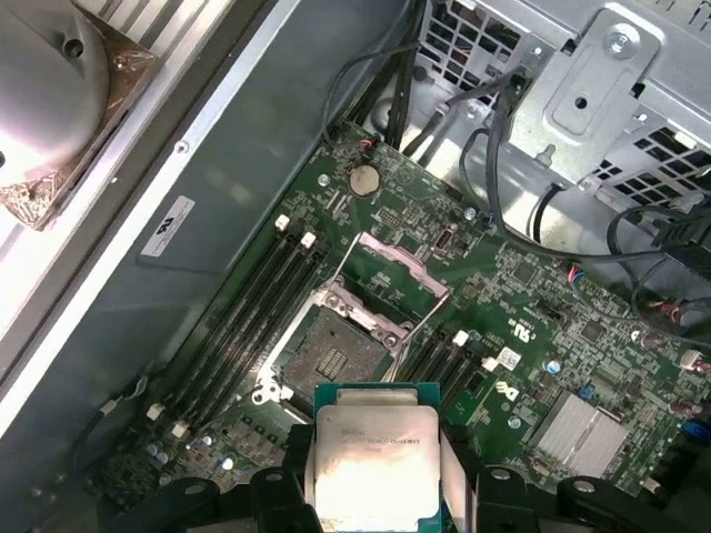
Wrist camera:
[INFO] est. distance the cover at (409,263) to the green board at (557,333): 108 mm
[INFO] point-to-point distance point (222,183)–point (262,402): 153 mm
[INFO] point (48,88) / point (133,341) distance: 176 mm
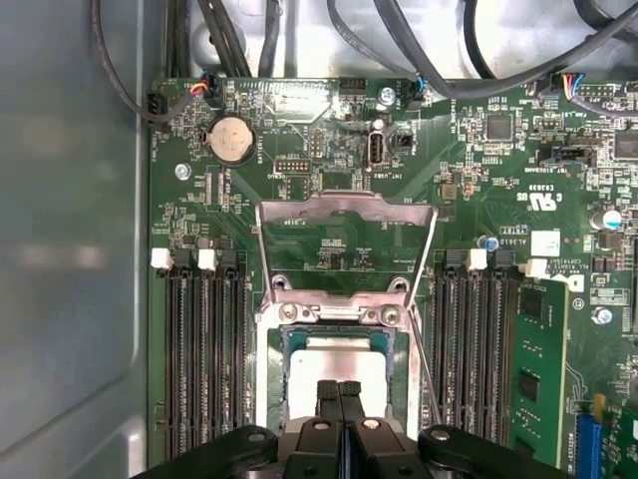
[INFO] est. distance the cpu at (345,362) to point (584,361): 111 mm
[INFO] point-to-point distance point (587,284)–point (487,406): 72 mm
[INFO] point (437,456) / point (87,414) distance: 125 mm
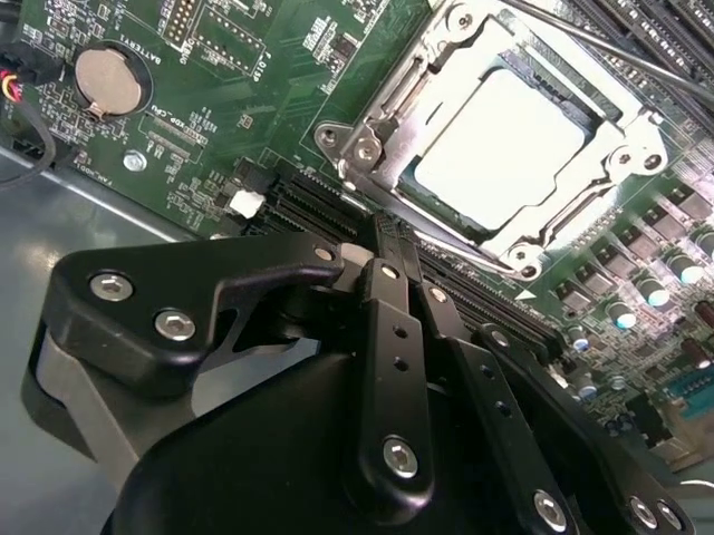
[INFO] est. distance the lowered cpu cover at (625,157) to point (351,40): 95 mm
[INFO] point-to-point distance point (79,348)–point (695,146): 180 mm
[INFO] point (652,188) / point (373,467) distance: 149 mm
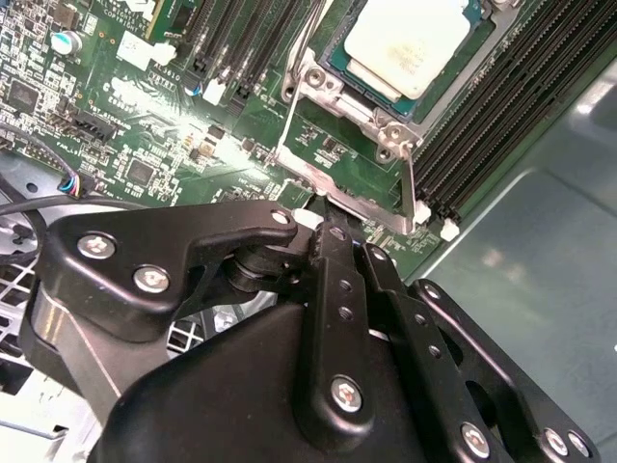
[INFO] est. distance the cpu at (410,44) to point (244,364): 150 mm
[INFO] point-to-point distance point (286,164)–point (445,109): 81 mm
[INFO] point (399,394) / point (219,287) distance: 57 mm
